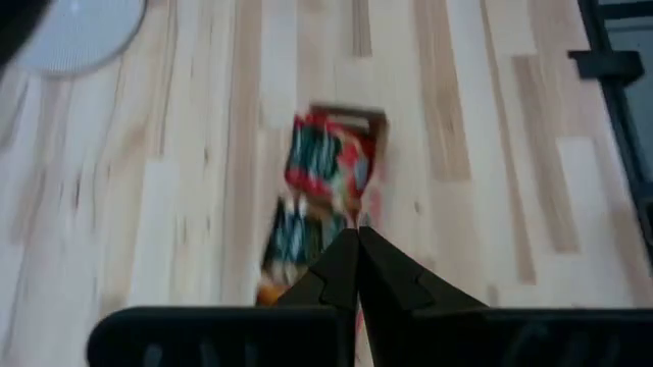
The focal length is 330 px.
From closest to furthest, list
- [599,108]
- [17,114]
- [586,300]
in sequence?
[586,300]
[599,108]
[17,114]

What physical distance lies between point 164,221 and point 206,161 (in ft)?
0.26

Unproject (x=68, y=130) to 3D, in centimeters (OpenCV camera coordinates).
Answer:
(-31.6, -6.8, 39.8)

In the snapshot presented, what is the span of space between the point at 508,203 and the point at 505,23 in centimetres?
20.8

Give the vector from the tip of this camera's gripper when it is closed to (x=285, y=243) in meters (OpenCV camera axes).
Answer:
(-0.045, 0.026, 0.153)

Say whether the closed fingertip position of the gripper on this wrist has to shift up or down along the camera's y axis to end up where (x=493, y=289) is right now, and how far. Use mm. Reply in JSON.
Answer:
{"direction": "down", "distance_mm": 74}

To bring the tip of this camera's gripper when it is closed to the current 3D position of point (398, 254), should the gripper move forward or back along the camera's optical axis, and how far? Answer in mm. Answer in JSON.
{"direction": "back", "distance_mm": 26}

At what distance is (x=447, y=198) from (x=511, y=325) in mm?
307

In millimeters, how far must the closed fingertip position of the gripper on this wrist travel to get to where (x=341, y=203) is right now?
177

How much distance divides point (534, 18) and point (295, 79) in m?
0.28

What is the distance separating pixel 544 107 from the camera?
339mm

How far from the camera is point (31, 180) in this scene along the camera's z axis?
38.5 cm

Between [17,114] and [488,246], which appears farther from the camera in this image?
[17,114]

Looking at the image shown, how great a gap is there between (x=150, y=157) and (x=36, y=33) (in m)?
0.26

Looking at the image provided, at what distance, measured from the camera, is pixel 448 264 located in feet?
1.01

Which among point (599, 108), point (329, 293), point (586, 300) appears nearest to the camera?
point (329, 293)

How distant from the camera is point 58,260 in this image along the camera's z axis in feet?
1.16

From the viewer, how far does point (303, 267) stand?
10.35 inches

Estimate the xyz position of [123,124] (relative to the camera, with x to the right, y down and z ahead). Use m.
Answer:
(-0.244, -0.074, 0.391)

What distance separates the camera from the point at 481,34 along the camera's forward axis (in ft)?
1.21

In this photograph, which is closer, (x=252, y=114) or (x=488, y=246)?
(x=488, y=246)

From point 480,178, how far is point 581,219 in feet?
0.32

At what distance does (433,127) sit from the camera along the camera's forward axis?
347 millimetres

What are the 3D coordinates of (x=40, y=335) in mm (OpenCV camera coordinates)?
(-294, 153, 335)

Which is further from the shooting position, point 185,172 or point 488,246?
point 185,172

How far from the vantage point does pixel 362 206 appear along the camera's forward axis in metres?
0.29

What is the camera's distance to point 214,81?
39.3cm
